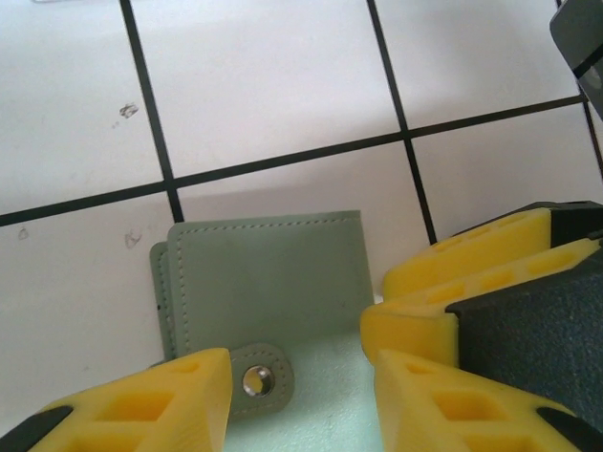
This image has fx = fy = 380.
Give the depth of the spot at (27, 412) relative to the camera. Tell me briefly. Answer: Estimated at 126 millimeters.
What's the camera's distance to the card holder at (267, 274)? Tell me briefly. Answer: The depth is 128 millimeters.
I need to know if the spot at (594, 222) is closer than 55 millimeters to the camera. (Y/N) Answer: N
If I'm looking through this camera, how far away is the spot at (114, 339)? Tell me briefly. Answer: Somewhere near 133 millimeters.
